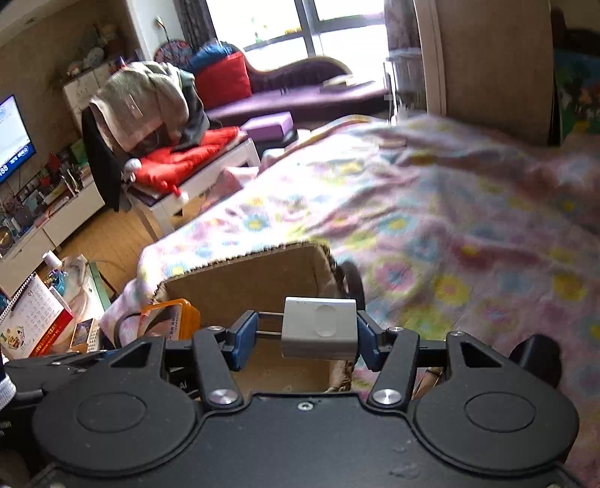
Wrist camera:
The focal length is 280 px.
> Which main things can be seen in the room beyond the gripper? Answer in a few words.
Bed, cardboard box, window, purple sofa, clothes, screen, calendar
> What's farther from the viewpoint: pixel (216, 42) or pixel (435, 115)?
pixel (216, 42)
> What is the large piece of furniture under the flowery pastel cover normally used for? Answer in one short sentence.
It is used for sleeping on.
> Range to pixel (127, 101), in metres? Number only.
0.828
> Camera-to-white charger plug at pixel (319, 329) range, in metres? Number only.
0.119
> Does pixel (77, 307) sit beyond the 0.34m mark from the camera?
yes
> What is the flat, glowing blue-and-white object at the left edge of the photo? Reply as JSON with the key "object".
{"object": "screen"}
